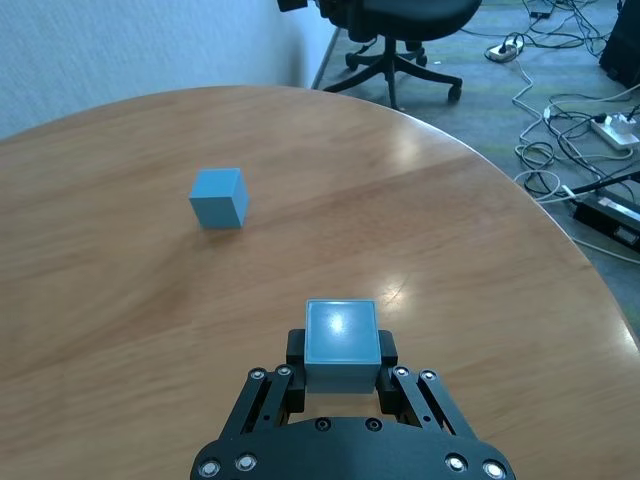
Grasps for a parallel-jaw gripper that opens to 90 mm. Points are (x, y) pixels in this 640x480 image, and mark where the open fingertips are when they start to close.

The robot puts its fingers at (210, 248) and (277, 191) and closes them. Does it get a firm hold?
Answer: No

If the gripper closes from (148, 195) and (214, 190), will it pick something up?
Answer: No

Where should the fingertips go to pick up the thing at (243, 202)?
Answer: [[189, 208], [259, 205]]

